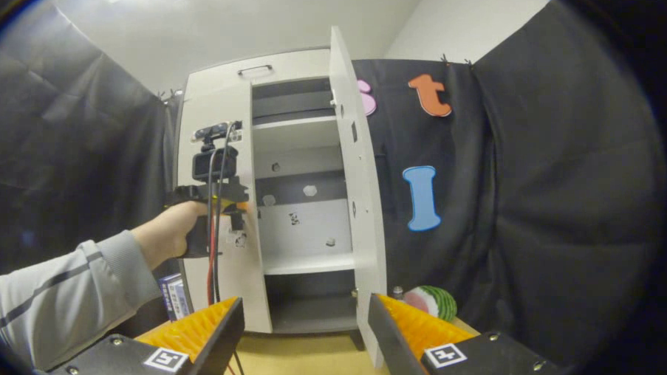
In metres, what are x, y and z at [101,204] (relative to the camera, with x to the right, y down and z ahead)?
(-0.854, 0.052, 0.556)

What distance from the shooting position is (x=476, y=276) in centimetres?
95.5

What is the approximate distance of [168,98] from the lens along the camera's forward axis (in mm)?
1015

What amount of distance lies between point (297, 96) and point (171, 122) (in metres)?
0.78

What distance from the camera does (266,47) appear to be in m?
1.84

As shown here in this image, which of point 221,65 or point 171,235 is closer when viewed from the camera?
point 171,235

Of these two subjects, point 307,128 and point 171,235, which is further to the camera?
point 307,128

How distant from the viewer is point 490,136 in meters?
0.96

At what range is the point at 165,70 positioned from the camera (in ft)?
5.21

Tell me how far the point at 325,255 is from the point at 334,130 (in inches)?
17.97

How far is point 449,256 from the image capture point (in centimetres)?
95.3

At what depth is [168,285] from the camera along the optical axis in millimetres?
594

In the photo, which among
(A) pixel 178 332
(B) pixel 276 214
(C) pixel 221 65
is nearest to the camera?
(A) pixel 178 332

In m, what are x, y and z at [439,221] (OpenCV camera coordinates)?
(0.475, 0.160, 0.963)

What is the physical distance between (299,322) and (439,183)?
838 mm

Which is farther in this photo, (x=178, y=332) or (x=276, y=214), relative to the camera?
(x=276, y=214)

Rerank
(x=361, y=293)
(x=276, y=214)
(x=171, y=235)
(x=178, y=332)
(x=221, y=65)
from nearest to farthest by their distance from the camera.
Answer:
(x=178, y=332) → (x=171, y=235) → (x=361, y=293) → (x=221, y=65) → (x=276, y=214)

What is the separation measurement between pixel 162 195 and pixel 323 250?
2.698 feet

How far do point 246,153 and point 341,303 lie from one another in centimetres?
67.4

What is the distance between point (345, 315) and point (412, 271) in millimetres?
426

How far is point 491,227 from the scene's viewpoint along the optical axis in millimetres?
950

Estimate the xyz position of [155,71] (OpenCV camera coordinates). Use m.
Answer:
(-1.658, -1.338, 1.538)

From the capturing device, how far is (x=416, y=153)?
0.99m
